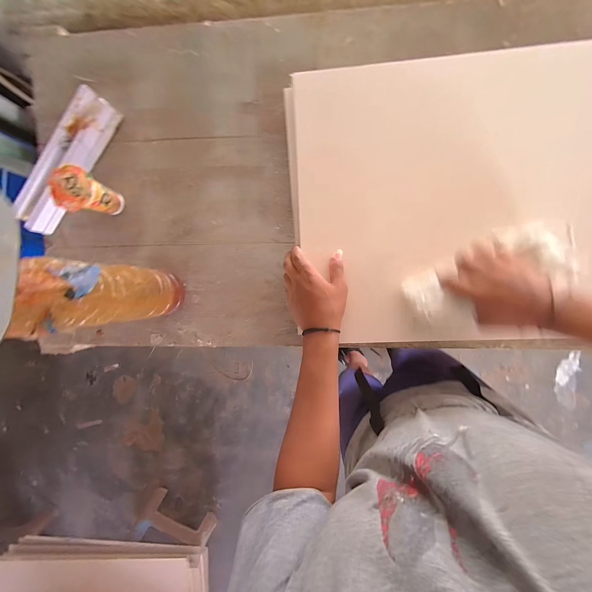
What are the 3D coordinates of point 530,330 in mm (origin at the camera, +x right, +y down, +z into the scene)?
(282, 42, 315)

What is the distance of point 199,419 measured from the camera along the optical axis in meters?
1.40

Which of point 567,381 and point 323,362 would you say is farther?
point 567,381

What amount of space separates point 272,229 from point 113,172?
0.33m

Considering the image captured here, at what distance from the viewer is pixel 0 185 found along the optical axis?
838 mm

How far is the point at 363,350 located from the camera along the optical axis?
1.31 meters

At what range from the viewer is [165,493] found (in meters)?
1.40

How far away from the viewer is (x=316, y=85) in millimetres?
396

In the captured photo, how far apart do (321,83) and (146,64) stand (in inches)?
13.74

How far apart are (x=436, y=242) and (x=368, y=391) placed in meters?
0.34

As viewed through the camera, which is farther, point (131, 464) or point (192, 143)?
point (131, 464)

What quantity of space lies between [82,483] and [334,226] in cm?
203.5

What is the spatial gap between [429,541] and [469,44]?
0.68m

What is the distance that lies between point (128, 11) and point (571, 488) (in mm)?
1225

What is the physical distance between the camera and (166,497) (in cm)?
140.3

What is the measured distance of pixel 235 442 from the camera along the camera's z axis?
1.41 meters

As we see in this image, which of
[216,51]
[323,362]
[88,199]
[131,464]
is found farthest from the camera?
[131,464]

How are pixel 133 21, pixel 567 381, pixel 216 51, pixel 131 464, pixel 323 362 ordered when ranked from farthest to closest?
pixel 131 464, pixel 567 381, pixel 133 21, pixel 216 51, pixel 323 362

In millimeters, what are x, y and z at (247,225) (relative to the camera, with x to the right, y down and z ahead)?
(-94, -138, 510)

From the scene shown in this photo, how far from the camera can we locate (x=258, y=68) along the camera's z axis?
1.580ft

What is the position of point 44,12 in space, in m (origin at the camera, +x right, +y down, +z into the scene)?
(-0.691, -0.780, 0.719)

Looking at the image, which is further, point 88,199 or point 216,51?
point 216,51

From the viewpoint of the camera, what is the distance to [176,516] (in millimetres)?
1406
